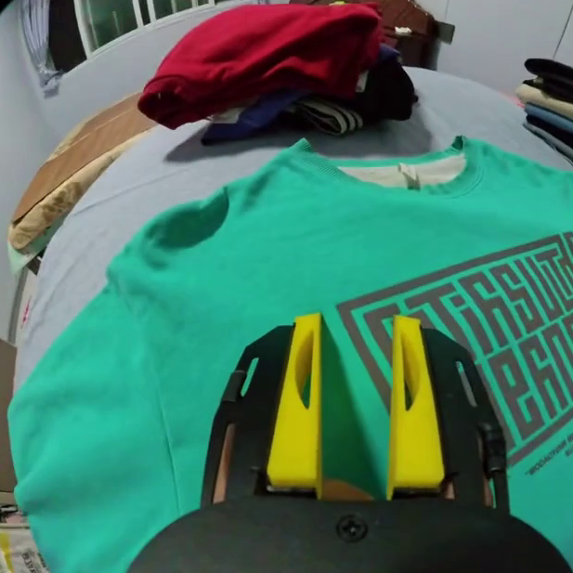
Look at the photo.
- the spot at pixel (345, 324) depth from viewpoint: 7 inches
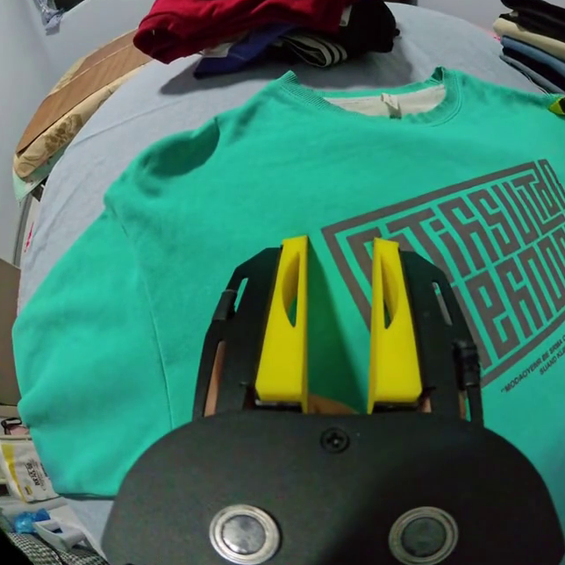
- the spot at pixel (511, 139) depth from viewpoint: 7 inches
